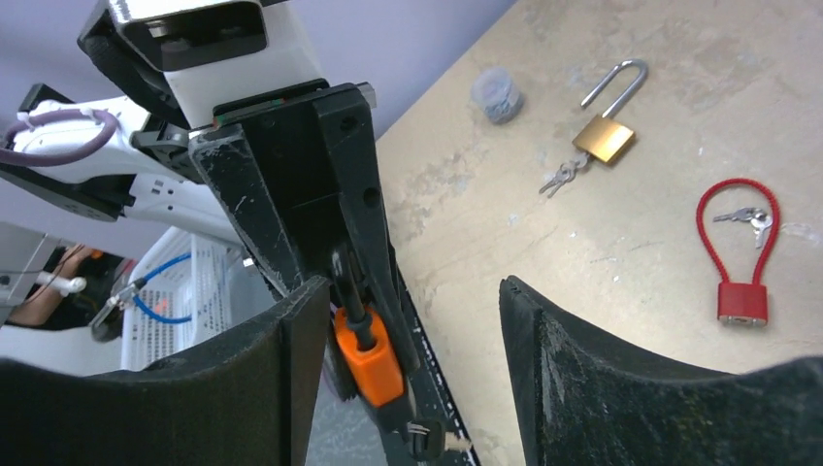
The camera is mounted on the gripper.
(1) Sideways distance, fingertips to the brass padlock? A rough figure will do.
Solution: Right by 21 cm.
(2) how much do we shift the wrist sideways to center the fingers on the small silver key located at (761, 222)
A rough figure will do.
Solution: Right by 31 cm.
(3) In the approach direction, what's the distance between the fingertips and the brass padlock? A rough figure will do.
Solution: 31 cm.
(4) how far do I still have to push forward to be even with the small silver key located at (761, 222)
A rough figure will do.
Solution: 16 cm.
